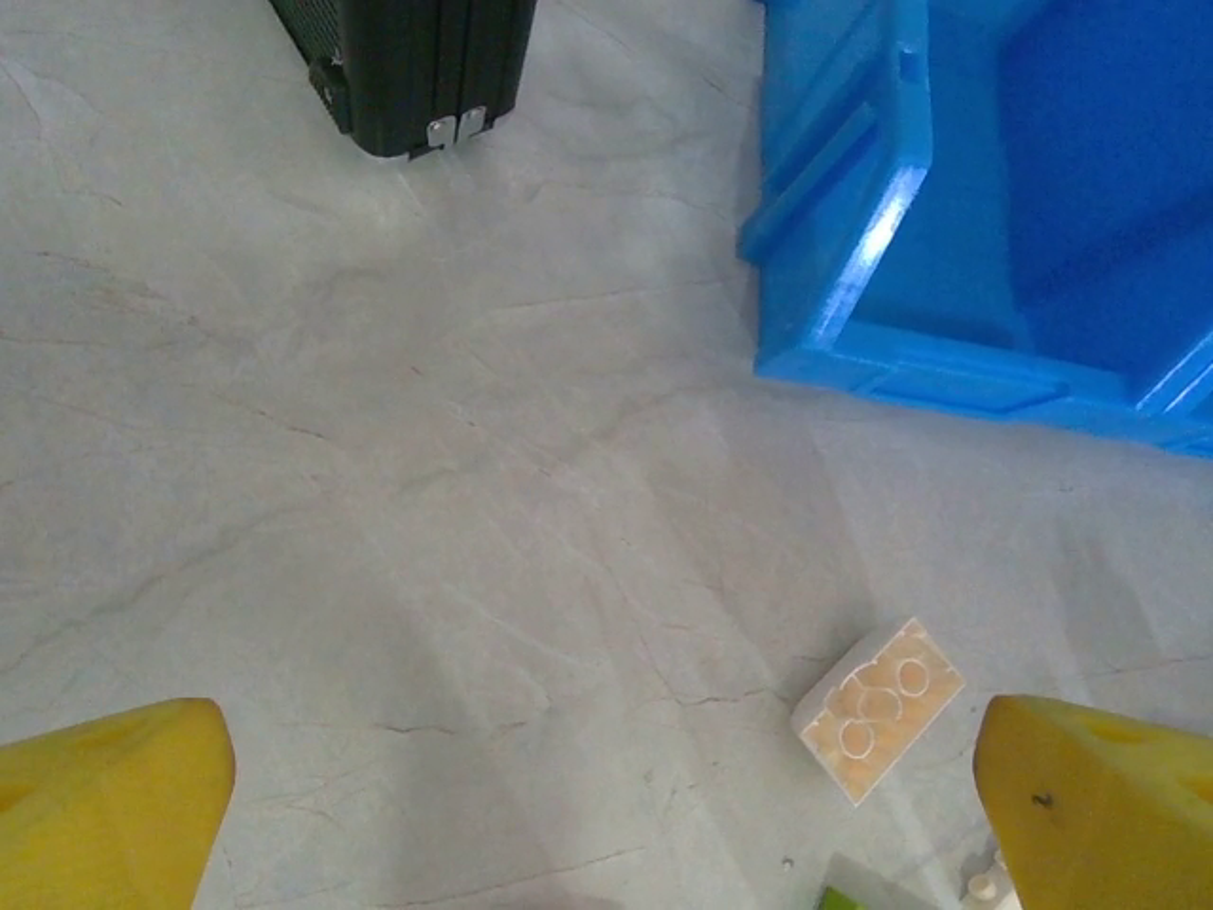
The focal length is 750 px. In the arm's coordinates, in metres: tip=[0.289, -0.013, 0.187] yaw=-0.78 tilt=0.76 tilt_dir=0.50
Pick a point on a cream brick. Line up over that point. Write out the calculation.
Cream brick: at (878, 708)
Where the gripper would land: (465, 692)
Error right in the image: about 0.144 m
Error up in the image: about -0.008 m
Image right, in the arm's axes = (cos(yaw), sin(yaw)) = (cos(-0.78), sin(-0.78)) = (0.711, -0.703)
Image up, in the arm's axes = (-sin(yaw), cos(yaw)) = (0.703, 0.711)
Move = error right * image right + error up * image up = 0.144 * (0.711, -0.703) + (-0.008) * (0.703, 0.711) = (0.097, -0.107) m
New position = tip + move = (0.289, -0.013) + (0.097, -0.107) = (0.386, -0.120) m
Length of the move = sqrt(0.097^2 + (-0.107)^2) = 0.144 m
Lined up to begin with (within 0.02 m)? 0.144 >= 0.02, so no
